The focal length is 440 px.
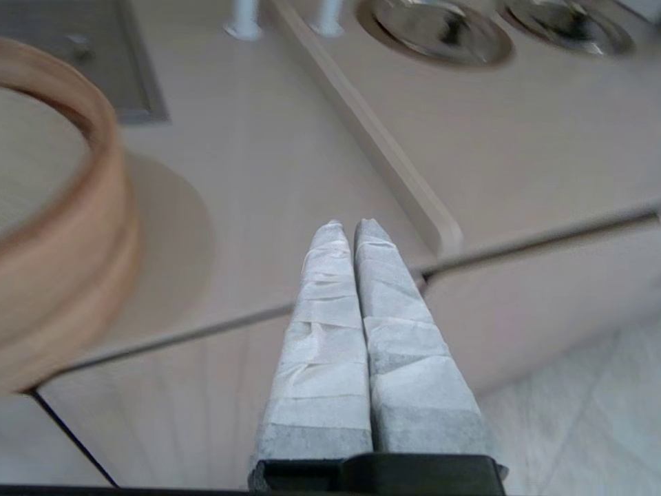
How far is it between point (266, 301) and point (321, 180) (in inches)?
7.17

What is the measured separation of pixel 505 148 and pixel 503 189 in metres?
0.087

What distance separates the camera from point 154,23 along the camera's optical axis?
0.673 metres

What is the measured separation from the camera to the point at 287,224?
0.491 metres

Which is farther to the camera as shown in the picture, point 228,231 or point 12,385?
point 228,231

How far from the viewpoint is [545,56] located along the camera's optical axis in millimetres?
836

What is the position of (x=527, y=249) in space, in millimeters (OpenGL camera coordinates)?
(251, -2, -580)

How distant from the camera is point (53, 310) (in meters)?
0.302

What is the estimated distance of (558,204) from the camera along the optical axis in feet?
1.985

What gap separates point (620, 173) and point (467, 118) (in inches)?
9.28

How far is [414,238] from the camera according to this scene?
515 mm

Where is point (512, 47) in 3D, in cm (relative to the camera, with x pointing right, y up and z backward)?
(33.5, 37.1, -83.3)

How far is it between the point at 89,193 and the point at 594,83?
859 millimetres

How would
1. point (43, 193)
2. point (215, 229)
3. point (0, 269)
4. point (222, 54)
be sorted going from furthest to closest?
point (222, 54)
point (215, 229)
point (43, 193)
point (0, 269)

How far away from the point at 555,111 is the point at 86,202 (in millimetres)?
715

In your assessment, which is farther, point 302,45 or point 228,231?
point 302,45

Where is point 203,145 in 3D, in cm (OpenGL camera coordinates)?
(-15.7, 12.6, -53.9)

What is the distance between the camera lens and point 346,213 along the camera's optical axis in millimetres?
518

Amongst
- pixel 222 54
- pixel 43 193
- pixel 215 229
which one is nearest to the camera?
pixel 43 193

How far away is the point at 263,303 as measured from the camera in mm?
429

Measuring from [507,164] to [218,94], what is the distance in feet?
1.352

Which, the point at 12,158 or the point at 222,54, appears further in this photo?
the point at 222,54

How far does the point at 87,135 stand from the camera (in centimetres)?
37.1
